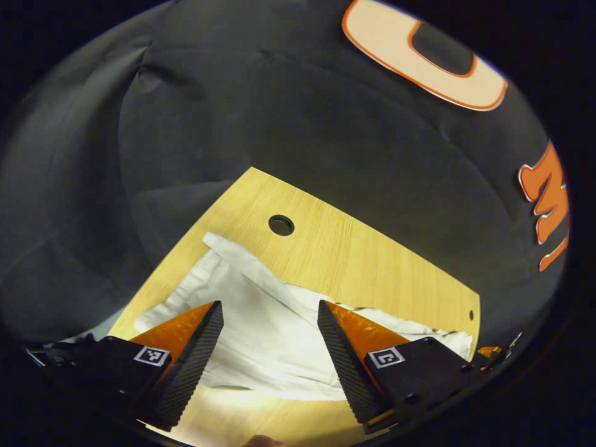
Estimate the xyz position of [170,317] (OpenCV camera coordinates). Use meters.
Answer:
(-0.172, 0.150, 0.204)

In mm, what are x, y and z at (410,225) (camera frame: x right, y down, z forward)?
(308, 5, 482)

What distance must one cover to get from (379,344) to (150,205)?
0.58 metres

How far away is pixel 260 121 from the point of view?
392 mm

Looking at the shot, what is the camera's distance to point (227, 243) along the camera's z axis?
28.8 centimetres

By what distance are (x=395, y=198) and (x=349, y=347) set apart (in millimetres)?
435

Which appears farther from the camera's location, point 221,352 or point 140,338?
point 221,352

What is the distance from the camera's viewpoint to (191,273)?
0.867 ft

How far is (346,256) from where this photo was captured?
0.44 meters

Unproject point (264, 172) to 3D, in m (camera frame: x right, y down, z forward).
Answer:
(-0.091, -0.160, 0.527)

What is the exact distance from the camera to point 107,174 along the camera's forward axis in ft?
0.94

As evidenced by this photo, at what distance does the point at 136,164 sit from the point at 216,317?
0.46 m

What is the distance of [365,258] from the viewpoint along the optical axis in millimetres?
458

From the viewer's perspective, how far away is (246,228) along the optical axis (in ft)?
1.26

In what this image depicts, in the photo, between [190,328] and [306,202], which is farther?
[306,202]

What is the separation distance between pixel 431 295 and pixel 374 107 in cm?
58.3

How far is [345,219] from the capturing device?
52.5cm

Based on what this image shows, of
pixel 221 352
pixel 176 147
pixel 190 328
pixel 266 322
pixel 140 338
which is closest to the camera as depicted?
pixel 140 338

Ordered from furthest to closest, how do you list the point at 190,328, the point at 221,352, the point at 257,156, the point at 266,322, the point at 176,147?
the point at 257,156, the point at 176,147, the point at 266,322, the point at 221,352, the point at 190,328

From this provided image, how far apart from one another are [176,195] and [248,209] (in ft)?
0.78

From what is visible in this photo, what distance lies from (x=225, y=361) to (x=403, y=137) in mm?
517

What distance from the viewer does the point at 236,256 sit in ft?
0.93

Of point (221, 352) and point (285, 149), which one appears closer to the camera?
point (221, 352)
